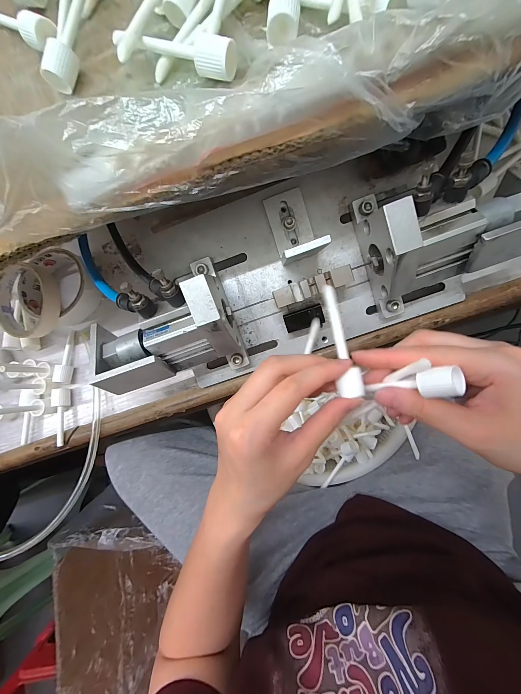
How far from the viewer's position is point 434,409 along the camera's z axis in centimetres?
17.1

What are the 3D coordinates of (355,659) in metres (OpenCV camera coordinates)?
(0.074, 0.242, 0.214)

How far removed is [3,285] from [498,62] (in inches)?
18.18

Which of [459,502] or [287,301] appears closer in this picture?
[287,301]

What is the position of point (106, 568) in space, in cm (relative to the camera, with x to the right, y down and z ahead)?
(-38.5, 55.5, 69.3)

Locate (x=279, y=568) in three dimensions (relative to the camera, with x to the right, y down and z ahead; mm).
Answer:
(24, 279, 349)

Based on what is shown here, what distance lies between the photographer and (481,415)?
16.0 cm

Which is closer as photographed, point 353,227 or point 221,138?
point 221,138

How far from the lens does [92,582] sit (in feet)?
2.128

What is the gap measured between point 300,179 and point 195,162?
124mm

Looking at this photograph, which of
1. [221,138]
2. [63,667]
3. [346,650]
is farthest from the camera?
[63,667]

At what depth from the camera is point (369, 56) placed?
14.6cm

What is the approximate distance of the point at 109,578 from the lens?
0.693 metres

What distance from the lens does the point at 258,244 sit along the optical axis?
26.5 centimetres

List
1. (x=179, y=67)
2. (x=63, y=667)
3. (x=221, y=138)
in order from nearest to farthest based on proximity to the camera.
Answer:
1. (x=221, y=138)
2. (x=179, y=67)
3. (x=63, y=667)

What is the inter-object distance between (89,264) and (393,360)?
0.871 feet

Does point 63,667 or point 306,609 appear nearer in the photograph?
point 306,609

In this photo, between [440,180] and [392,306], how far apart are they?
0.100 m

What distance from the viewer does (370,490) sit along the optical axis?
396 millimetres

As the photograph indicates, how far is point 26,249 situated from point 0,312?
19.7 cm

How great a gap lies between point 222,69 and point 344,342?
182 millimetres

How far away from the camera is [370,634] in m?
0.221

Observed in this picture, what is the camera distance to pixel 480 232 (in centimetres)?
20.0
